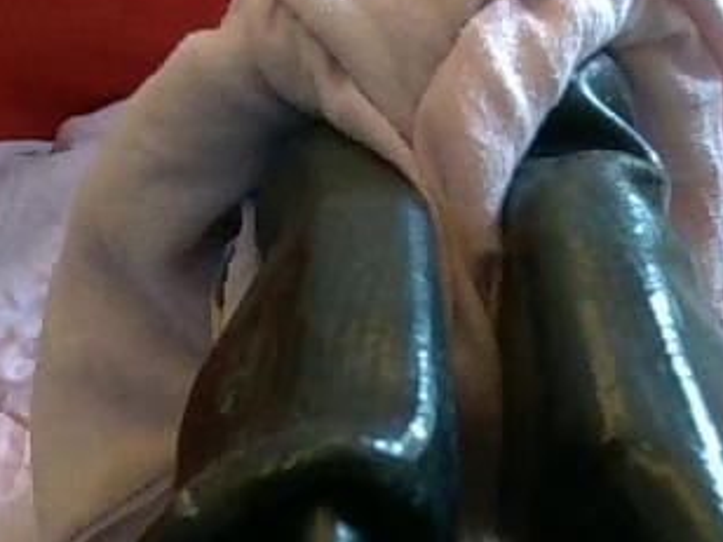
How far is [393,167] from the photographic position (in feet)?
0.247

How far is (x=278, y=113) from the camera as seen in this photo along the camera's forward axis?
86mm

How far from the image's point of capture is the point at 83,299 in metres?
0.106

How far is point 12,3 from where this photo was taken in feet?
2.079

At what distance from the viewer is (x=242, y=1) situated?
0.277 ft

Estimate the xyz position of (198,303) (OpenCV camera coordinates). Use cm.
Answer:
(-1.8, 0.4, 10.3)

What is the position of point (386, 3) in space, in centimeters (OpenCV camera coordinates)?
(0.2, -2.3, 7.9)

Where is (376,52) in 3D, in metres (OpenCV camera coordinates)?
(0.001, -0.018, 0.078)

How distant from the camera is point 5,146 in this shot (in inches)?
28.33

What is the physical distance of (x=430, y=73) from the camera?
3.09 inches

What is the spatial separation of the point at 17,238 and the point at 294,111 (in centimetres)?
55.2

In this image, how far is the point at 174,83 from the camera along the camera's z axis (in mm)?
89

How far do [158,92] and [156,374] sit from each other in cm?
3.3

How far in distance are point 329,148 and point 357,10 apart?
12mm

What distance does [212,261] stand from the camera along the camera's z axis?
0.100m
